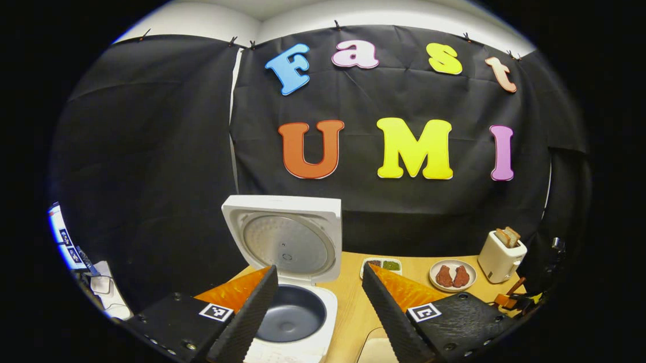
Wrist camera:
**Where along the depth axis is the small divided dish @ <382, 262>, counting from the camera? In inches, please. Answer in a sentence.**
The camera is separated from the small divided dish @ <382, 262> by 22.8 inches.

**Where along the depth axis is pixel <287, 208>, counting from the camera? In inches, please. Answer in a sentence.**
The camera is separated from pixel <287, 208> by 10.7 inches.

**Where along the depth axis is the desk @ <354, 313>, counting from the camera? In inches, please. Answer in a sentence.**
The camera is separated from the desk @ <354, 313> by 14.1 inches.

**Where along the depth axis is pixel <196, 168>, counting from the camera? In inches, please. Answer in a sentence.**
The camera is separated from pixel <196, 168> by 27.4 inches.

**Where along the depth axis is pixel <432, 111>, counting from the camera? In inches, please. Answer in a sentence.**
The camera is separated from pixel <432, 111> by 24.8 inches.

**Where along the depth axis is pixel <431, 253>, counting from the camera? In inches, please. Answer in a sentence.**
The camera is separated from pixel <431, 253> by 27.8 inches.

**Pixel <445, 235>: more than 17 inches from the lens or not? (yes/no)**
yes

